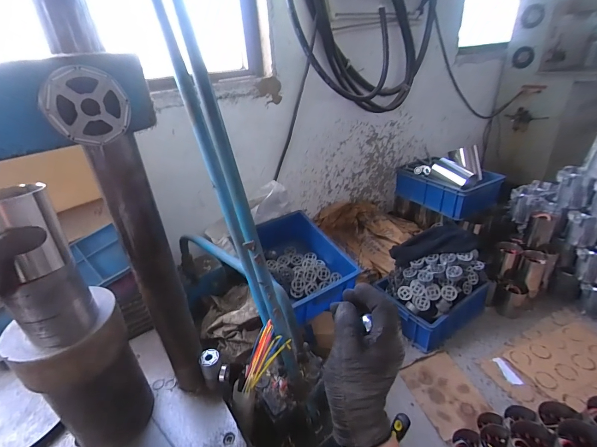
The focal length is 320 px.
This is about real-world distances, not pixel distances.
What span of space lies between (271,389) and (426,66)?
5.528 feet

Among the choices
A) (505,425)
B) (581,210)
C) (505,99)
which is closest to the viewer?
(505,425)

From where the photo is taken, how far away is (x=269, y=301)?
610 mm

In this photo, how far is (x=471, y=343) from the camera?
1265 millimetres

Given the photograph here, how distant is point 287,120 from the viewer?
126.3cm

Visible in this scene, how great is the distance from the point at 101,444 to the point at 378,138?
5.135 feet

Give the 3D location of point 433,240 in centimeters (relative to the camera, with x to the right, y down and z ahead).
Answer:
(51.3, 6.6, 120.5)

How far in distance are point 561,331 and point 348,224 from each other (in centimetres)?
102.8

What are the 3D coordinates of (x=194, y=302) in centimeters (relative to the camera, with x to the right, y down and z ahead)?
(-34.5, 26.2, 105.8)

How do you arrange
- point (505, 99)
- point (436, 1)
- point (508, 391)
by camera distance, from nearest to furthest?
point (508, 391), point (436, 1), point (505, 99)

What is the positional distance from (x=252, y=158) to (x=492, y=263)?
3.788ft

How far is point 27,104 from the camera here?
31.4 centimetres

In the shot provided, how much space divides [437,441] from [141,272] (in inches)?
37.56

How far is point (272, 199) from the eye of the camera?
1.227 m

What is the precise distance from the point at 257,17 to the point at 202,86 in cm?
80.3

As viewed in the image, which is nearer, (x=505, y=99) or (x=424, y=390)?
(x=424, y=390)

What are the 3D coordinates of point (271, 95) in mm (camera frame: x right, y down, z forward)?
(-101, -479, 1185)

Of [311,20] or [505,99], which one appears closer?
[311,20]

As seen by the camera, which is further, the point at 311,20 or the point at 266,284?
the point at 311,20

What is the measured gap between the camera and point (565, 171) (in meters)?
1.360

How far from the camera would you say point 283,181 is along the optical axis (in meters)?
1.364

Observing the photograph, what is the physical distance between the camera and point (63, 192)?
0.720 meters

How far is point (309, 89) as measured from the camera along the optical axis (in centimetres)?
125.1
